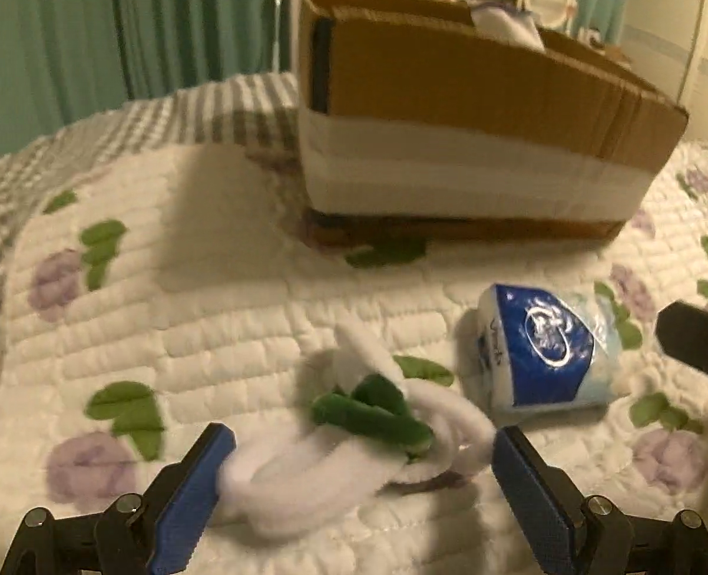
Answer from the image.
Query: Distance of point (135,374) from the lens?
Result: about 0.131 meters
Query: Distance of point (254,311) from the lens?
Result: about 0.148 meters
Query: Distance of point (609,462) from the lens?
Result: about 0.112 meters
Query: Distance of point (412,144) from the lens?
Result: about 0.135 meters
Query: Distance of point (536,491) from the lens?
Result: about 0.072 meters
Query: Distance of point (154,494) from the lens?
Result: about 0.068 meters
